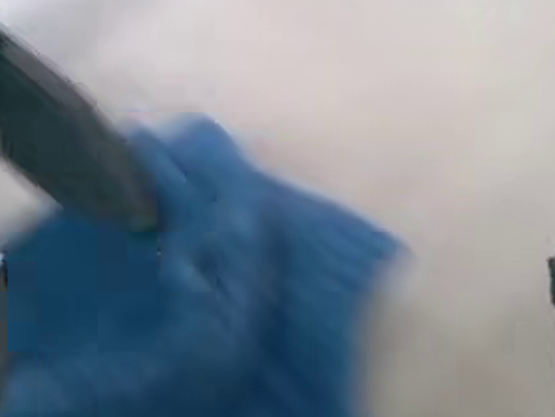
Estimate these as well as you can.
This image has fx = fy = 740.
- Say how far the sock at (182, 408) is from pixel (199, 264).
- Close to 3.0 cm.
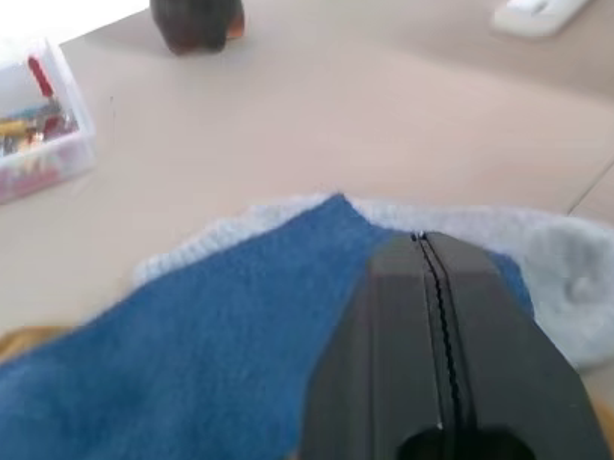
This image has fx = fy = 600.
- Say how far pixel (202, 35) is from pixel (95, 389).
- Close to 30.4 cm.
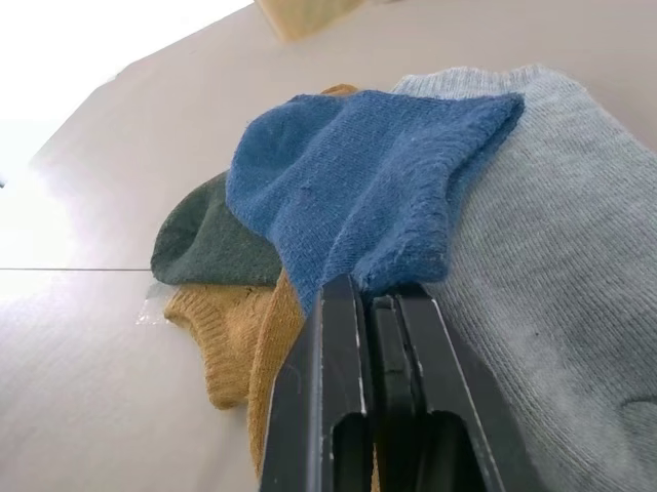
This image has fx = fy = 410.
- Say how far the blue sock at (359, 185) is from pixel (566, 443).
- Close to 8.6 cm.
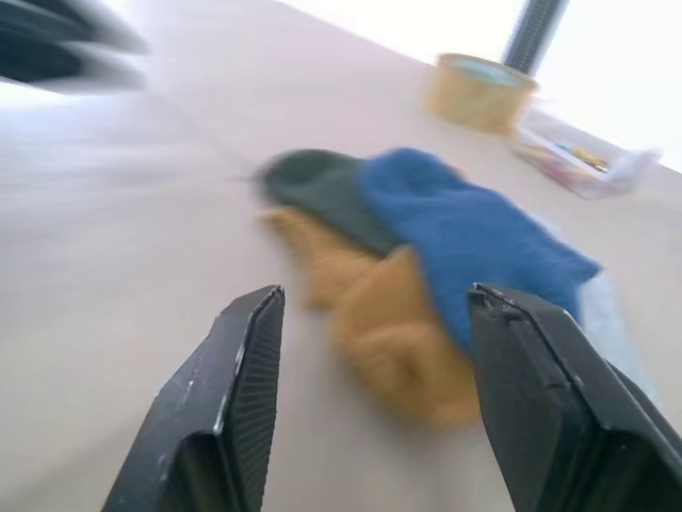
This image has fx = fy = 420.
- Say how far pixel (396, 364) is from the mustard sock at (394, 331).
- Close to 1.5 cm.
